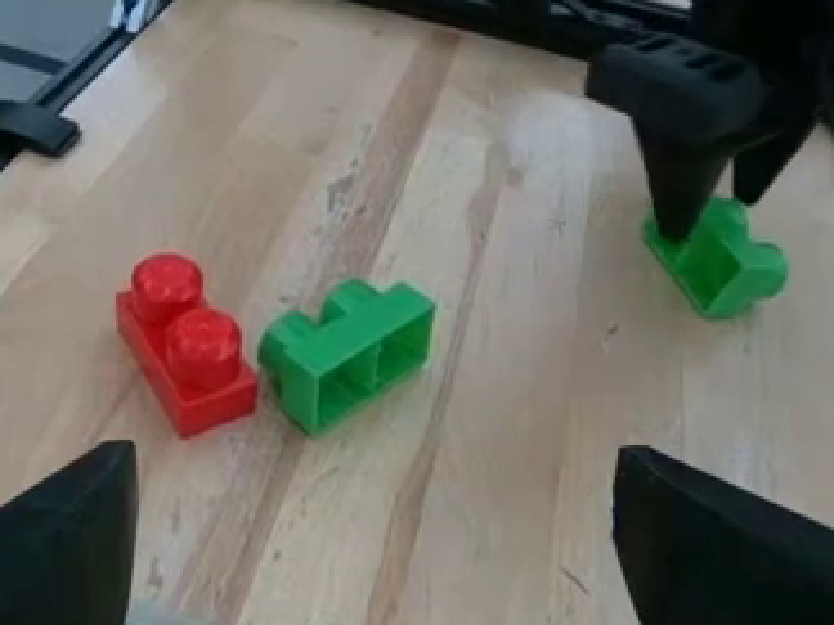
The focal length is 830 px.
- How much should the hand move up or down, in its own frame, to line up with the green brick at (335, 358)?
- 2.2 in down.
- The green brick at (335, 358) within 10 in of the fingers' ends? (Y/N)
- Y.
